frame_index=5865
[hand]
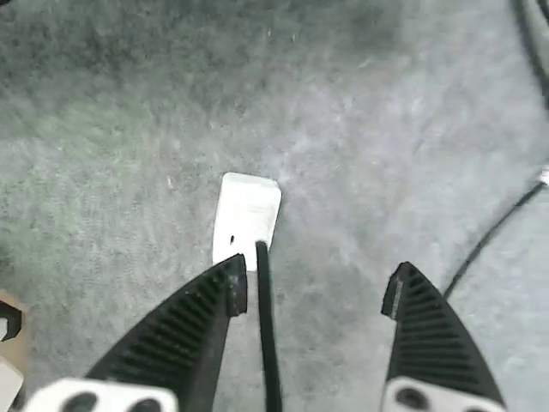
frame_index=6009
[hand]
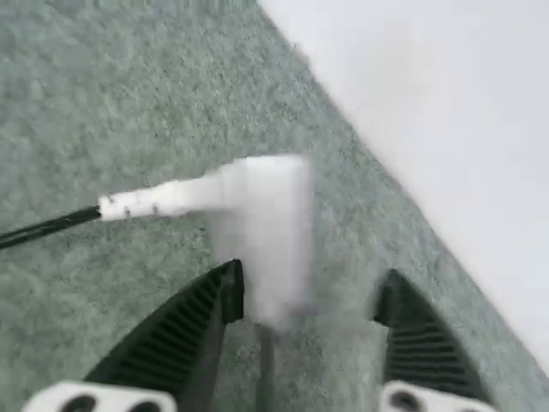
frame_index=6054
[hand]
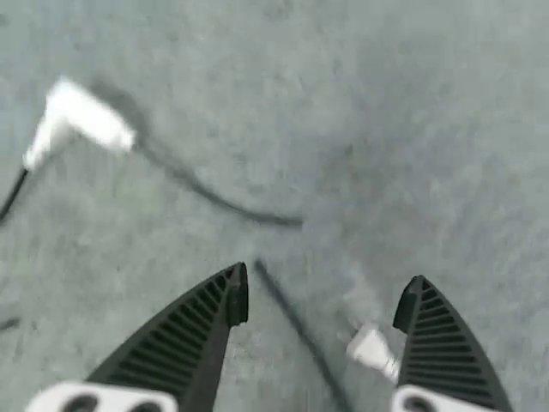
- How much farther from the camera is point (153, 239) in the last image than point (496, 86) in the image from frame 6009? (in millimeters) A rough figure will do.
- 80 millimetres
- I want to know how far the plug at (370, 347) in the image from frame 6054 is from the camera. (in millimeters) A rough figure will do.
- approximately 254 millimetres
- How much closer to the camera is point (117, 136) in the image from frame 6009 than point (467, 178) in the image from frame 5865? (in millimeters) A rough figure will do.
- 92 millimetres
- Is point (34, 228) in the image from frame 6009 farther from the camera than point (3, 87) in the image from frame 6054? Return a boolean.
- false
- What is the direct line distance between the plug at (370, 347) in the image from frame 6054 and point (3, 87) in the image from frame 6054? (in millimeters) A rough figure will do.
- approximately 311 millimetres
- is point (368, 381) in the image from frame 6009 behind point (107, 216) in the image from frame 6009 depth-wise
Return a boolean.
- true
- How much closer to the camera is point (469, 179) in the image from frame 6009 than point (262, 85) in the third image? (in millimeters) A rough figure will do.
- 67 millimetres
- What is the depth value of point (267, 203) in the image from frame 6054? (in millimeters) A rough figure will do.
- approximately 273 millimetres
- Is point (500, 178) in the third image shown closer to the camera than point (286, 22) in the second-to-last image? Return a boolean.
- false
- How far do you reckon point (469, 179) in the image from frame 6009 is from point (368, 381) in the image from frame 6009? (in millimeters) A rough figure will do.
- approximately 125 millimetres
